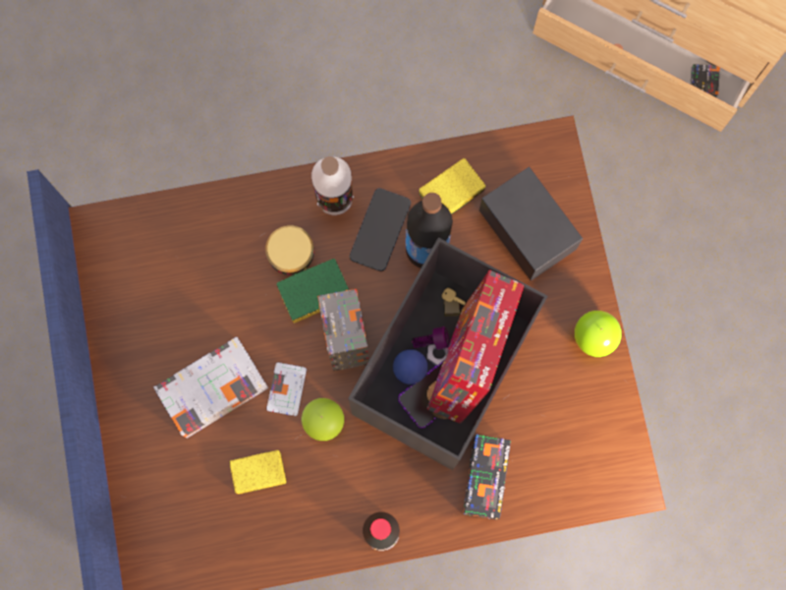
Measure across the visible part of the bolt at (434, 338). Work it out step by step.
Real span: about 6.7 cm
Opposite edges: (412, 343), (448, 336)
Span in the image = sqrt((448 - 412)^2 + (343 - 336)^2) = 37 px
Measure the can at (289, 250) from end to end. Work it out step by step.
Real span: about 8.6 cm
Opposite edges: (273, 267), (307, 233)
Span in the image = sqrt((307 - 273)^2 + (267 - 233)^2) = 48 px
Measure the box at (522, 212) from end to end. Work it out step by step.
Real span: about 16.6 cm
Opposite edges: (502, 184), (557, 261)
Span in the image = sqrt((557 - 502)^2 + (261 - 184)^2) = 95 px
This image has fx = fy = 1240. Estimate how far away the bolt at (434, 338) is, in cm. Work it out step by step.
Distance = focal length * real span / span in the image = 1240 * 6.7 / 37 = 224.5 cm
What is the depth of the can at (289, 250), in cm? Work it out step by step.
Distance = focal length * real span / span in the image = 1240 * 8.6 / 48 = 222.2 cm
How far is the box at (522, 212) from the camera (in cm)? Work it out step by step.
Distance = focal length * real span / span in the image = 1240 * 16.6 / 95 = 216.7 cm
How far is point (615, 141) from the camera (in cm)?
323.7
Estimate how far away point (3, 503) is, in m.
3.036
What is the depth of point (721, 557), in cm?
301.4
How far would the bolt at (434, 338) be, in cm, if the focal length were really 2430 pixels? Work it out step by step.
Distance = focal length * real span / span in the image = 2430 * 6.7 / 37 = 440.0 cm
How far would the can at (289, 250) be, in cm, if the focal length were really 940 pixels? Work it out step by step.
Distance = focal length * real span / span in the image = 940 * 8.6 / 48 = 168.4 cm
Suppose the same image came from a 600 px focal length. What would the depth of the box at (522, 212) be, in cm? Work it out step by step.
Distance = focal length * real span / span in the image = 600 * 16.6 / 95 = 104.8 cm
